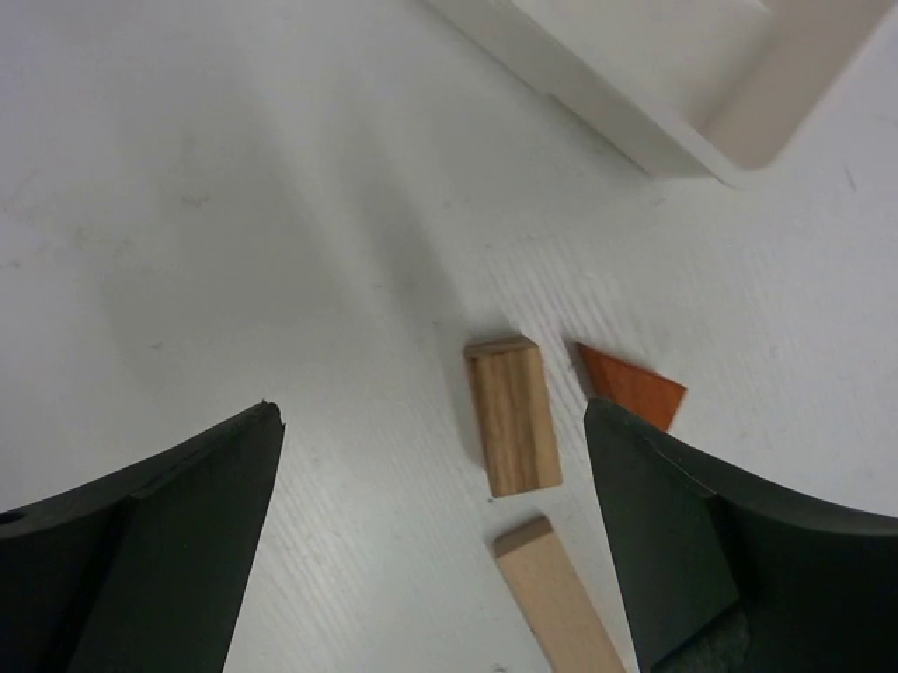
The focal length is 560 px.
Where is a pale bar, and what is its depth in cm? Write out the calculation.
Pixel: (561, 596)
Edge pixels: (528, 622), (585, 592)
Size in pixels = sqrt((585 - 528)**2 + (622 - 592)**2) = 64 px
Physical size ~ 2.9 cm
Depth = focal length * physical size / size in pixels = 560 * 2.9 / 64 = 25.4 cm
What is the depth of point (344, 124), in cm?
22.9
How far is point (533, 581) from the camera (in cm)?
24.8
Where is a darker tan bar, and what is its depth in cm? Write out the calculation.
Pixel: (512, 415)
Edge pixels: (477, 422), (549, 407)
Size in pixels = sqrt((549 - 477)**2 + (422 - 407)**2) = 74 px
Physical size ~ 3.0 cm
Depth = focal length * physical size / size in pixels = 560 * 3.0 / 74 = 22.7 cm
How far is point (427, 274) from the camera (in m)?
0.240
